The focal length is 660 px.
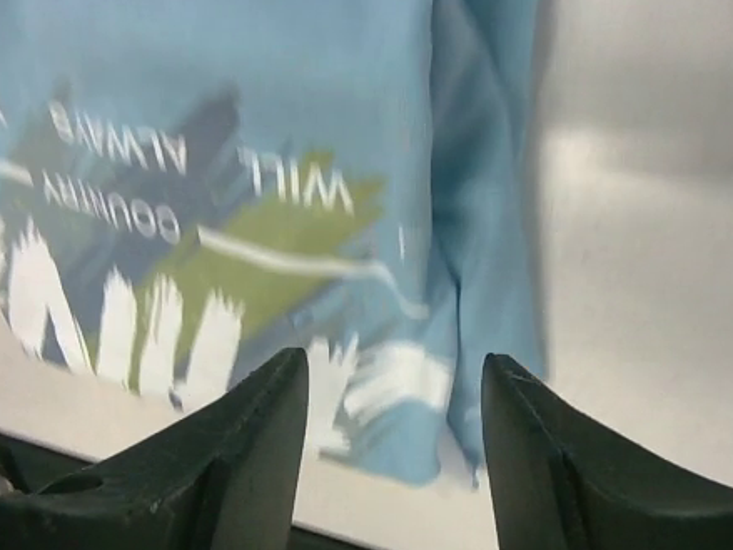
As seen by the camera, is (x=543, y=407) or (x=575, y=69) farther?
(x=575, y=69)

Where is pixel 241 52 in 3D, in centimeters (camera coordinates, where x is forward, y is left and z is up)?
(21.2, 3.9, 7.1)

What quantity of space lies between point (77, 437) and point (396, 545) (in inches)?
8.90

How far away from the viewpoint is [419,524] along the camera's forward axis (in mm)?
318

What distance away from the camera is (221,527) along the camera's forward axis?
0.266ft

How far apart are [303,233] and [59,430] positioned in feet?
0.951

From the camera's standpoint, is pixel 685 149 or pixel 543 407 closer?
pixel 543 407

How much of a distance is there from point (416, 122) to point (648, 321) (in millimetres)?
98

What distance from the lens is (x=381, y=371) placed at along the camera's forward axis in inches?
10.72

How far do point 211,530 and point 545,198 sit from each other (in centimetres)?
15.7

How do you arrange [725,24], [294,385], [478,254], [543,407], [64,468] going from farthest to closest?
1. [64,468]
2. [478,254]
3. [725,24]
4. [294,385]
5. [543,407]

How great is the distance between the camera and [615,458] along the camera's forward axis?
0.083m

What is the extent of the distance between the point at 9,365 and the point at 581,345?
0.362m

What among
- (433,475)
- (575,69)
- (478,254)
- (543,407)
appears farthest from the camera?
(433,475)

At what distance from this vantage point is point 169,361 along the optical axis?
33.1 cm

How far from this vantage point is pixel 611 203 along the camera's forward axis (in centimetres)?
19.4

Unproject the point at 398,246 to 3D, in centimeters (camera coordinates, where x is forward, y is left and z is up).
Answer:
(22.5, -1.1, 1.0)

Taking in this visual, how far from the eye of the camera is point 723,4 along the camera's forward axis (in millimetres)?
157

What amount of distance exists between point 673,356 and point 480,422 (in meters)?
0.085

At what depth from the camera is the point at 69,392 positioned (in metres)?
0.407

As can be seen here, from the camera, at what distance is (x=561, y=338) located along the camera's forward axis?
22.7 cm

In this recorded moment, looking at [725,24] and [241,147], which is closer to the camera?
[725,24]

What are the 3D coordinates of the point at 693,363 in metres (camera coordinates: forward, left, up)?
(0.208, -0.107, -0.029)
